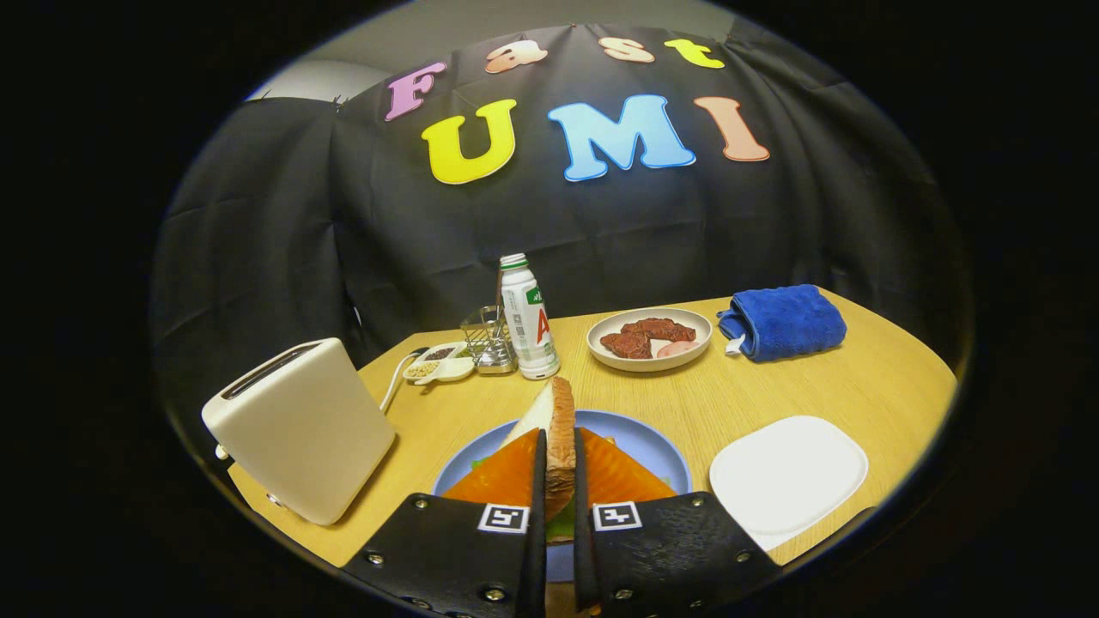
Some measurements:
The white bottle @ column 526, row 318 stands 20 centimeters high.
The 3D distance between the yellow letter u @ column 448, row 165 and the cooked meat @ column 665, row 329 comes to 79 centimeters.
